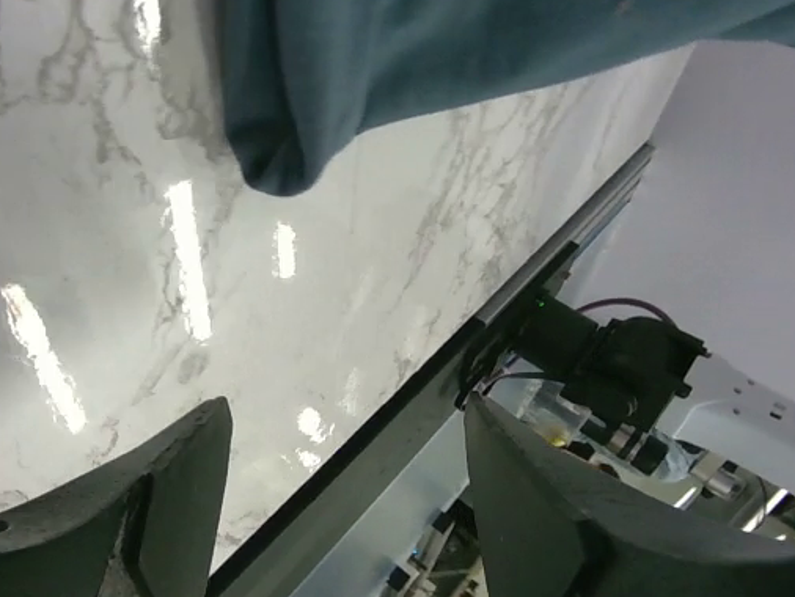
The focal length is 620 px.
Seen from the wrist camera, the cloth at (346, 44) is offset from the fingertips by 1 mm to the right.
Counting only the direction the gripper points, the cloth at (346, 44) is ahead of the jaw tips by 67 mm.
